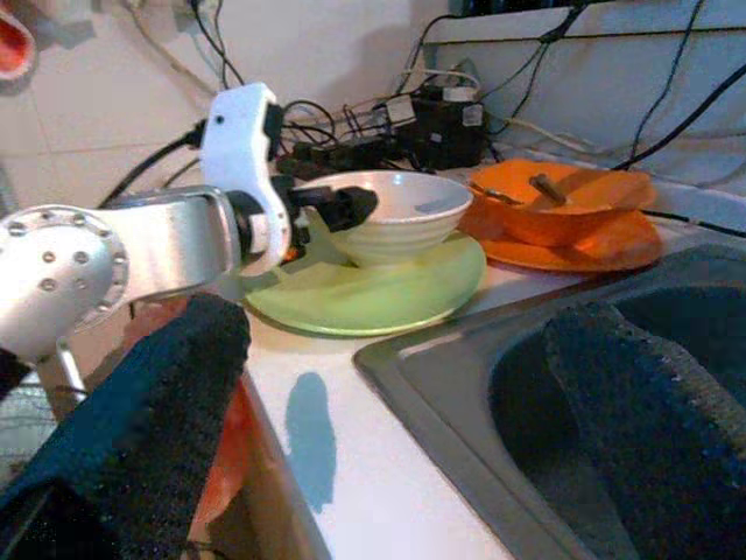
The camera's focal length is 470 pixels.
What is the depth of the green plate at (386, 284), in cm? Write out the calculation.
Real span ≈ 19.8 cm
Edges: (245, 286), (478, 283)
Apparent span = sqrt((478 - 245)^2 + (286 - 283)^2) = 233 px
Depth = focal length * real span / apparent span = 470 * 19.8 / 233 = 39.9 cm
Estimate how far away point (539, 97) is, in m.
0.692
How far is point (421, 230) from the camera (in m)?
0.378
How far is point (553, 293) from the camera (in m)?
0.395
